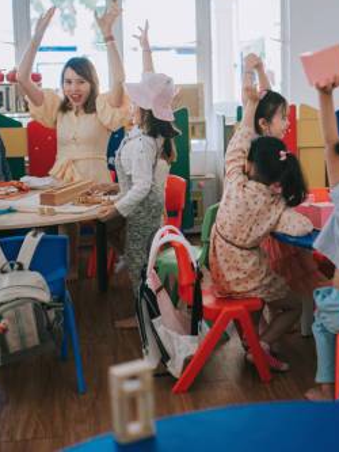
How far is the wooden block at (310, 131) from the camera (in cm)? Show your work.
Opposite edges: (309, 119), (309, 147)
Actual size: about 23.3 cm
Size in pixels = 147 - 119 = 28 px
Focal length: about 720 px
Distance from the camera = focal length * actual size / size in pixels = 720 * 23.3 / 28 = 599.1 cm
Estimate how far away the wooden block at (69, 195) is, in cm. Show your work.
Opposite edges: (39, 200), (93, 185)
Actual size: about 28.3 cm
Size in pixels = sqrt((93 - 39)^2 + (200 - 185)^2) = 56 px
Distance from the camera = focal length * actual size / size in pixels = 720 * 28.3 / 56 = 363.9 cm
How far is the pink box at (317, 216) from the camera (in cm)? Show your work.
Opposite edges: (296, 209), (333, 209)
Actual size: about 16.2 cm
Size in pixels = 333 - 296 = 37 px
Distance from the camera = focal length * actual size / size in pixels = 720 * 16.2 / 37 = 315.2 cm
